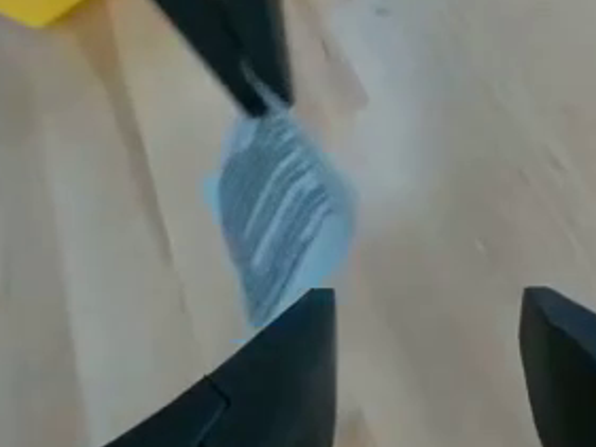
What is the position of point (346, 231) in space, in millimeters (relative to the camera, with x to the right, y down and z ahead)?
(8, 1, 111)

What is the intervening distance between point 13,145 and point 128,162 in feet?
0.243

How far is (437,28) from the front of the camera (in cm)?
23.3

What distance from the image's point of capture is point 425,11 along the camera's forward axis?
0.784ft

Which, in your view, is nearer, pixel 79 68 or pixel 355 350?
pixel 355 350

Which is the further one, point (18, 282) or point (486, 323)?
point (18, 282)

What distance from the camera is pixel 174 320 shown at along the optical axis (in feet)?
0.779

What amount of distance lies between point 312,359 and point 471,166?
0.447 feet

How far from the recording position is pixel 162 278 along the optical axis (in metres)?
0.248

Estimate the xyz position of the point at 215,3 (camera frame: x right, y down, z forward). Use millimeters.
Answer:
(-15, -40, 127)

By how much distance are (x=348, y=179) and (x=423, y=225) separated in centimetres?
3.3

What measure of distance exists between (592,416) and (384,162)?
0.149m

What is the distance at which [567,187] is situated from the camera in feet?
0.614

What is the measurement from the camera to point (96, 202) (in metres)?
0.282

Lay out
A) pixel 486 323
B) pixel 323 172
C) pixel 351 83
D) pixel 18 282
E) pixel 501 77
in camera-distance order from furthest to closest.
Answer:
pixel 18 282 → pixel 351 83 → pixel 501 77 → pixel 486 323 → pixel 323 172

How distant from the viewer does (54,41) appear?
345 mm

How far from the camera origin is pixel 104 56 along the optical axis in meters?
0.319

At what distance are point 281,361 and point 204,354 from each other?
15.1 centimetres

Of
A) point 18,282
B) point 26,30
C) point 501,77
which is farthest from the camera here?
point 26,30

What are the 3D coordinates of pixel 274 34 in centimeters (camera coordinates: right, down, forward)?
(-0.4, -3.4, 12.7)

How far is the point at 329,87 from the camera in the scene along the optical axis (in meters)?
0.246

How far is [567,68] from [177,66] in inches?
6.26
